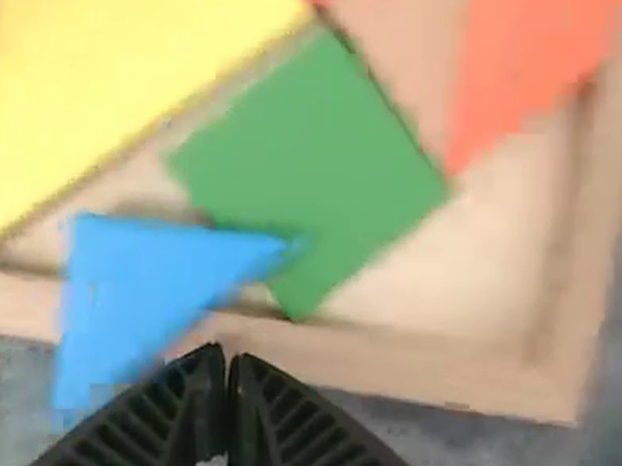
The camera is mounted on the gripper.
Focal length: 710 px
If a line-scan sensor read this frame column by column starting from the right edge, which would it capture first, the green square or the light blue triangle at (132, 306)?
the green square
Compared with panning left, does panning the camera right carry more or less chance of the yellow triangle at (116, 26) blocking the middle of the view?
less
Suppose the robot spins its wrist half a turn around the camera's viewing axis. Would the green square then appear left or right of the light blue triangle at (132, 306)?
left
